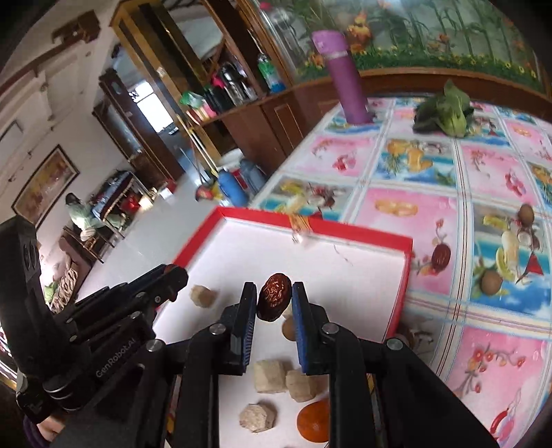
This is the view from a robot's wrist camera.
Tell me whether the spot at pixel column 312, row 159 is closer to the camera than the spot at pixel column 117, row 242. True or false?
true
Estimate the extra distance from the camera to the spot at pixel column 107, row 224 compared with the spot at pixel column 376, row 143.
about 7.5 ft
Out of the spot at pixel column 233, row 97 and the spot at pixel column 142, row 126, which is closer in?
the spot at pixel column 233, row 97
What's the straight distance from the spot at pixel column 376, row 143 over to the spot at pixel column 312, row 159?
about 0.4 ft
